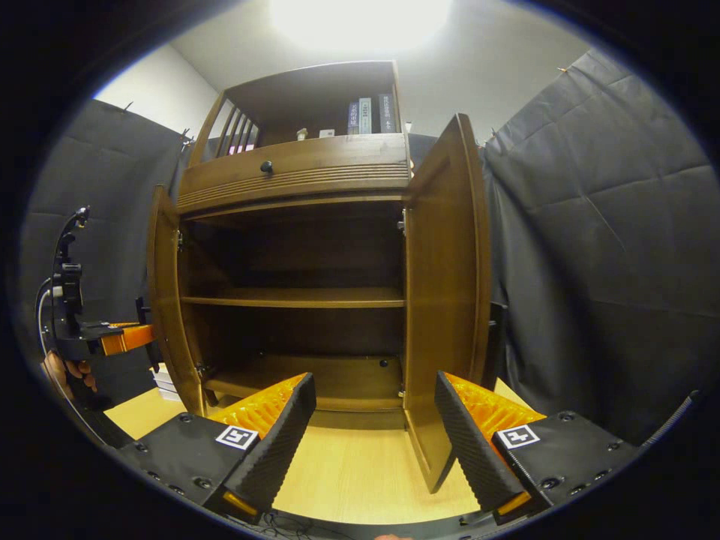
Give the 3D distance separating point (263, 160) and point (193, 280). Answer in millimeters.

~388 mm

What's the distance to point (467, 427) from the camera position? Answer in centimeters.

~7.3 cm

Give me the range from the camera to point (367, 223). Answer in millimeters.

~759 mm

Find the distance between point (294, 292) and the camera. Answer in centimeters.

~55.9 cm

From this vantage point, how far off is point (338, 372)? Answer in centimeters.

~68.2 cm

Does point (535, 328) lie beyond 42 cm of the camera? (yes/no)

Yes

